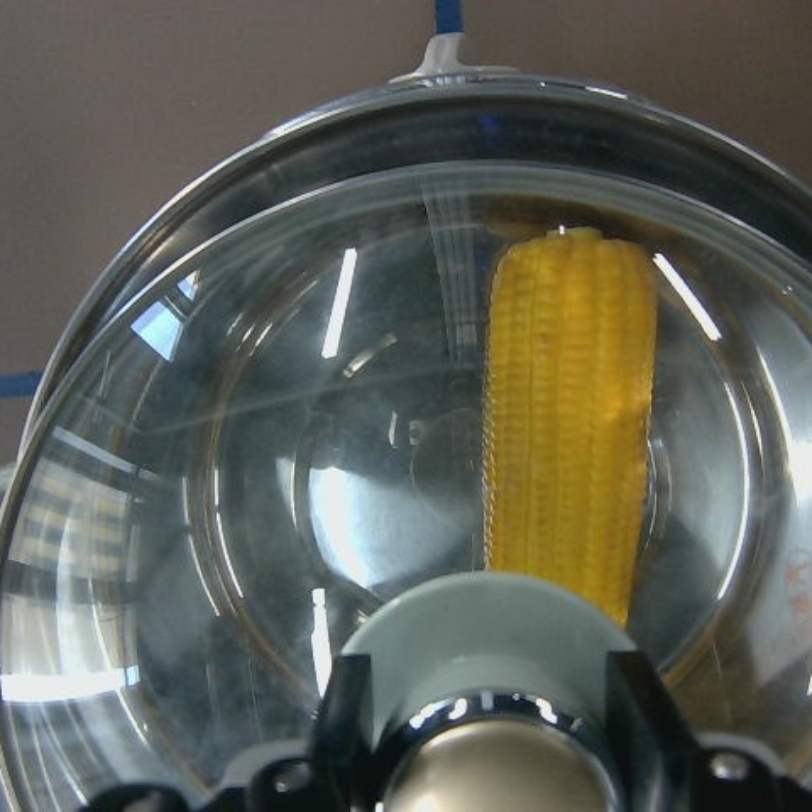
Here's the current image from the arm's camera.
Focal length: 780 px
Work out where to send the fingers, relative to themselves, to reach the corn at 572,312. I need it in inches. 1.1 to the right, then 3.1 up, then 2.6 forward
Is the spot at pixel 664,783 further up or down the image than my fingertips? down
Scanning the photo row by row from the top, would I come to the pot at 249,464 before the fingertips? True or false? true
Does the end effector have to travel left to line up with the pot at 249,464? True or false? true
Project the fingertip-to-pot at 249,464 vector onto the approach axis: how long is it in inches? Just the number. 4.3
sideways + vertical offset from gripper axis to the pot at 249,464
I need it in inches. 2.9 to the left, then 1.1 up
